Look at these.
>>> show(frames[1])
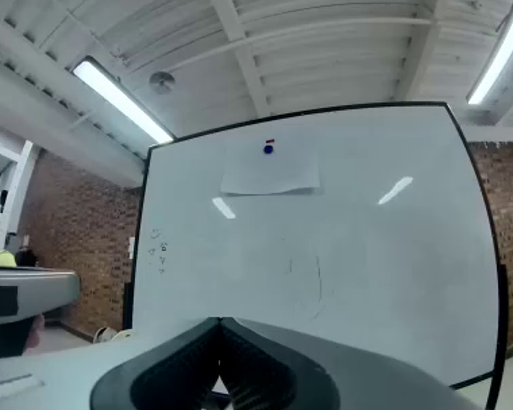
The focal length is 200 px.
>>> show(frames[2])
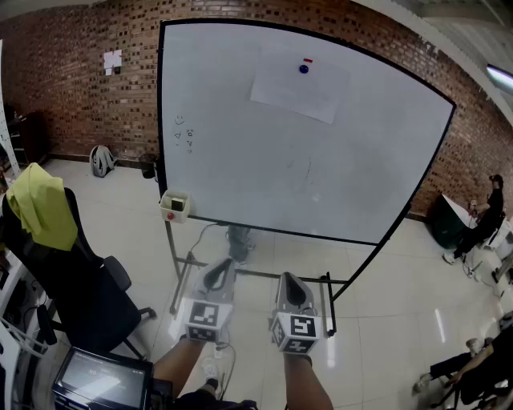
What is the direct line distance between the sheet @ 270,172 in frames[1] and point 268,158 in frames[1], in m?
0.05

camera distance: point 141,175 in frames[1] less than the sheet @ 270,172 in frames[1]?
no

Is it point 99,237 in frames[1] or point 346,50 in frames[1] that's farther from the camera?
point 99,237 in frames[1]

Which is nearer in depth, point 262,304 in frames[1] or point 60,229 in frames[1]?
point 262,304 in frames[1]

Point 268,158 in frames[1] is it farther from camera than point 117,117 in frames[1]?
no

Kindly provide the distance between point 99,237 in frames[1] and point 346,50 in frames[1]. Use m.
3.83

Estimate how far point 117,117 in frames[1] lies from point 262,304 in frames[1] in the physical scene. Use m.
2.46

